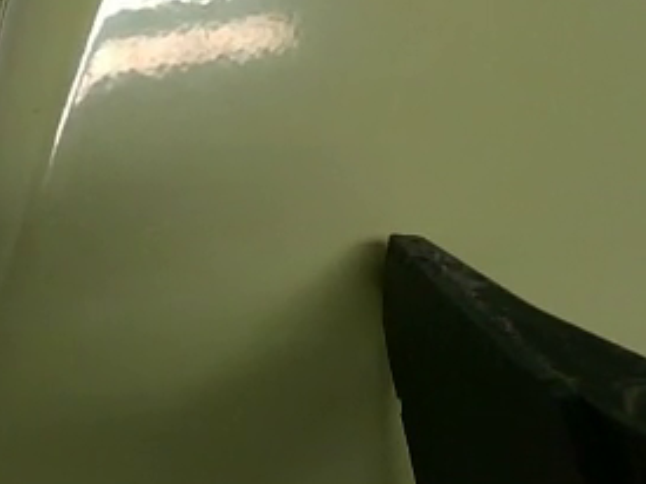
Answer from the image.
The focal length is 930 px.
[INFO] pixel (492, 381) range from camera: 10.6 centimetres
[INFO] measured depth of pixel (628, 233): 17.2 centimetres
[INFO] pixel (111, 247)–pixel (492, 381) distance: 5.8 centimetres
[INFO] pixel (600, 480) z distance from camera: 8.3 centimetres
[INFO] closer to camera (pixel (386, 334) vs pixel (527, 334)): pixel (527, 334)
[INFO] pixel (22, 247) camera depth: 13.0 centimetres
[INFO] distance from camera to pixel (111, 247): 13.5 centimetres
